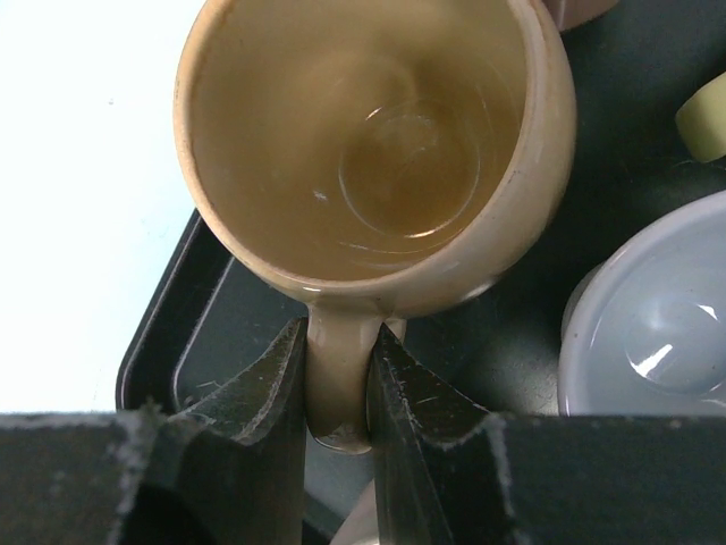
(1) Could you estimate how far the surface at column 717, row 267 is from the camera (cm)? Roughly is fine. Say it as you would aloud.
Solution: fourteen centimetres
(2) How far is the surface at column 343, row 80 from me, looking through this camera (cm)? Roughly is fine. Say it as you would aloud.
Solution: fifteen centimetres
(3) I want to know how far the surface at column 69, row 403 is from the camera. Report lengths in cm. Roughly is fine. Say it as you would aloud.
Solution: twenty-six centimetres
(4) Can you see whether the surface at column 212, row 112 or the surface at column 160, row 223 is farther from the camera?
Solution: the surface at column 160, row 223
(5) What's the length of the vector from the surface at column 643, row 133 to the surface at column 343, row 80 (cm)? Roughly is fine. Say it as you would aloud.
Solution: twelve centimetres
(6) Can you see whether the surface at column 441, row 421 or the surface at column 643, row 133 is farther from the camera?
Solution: the surface at column 643, row 133
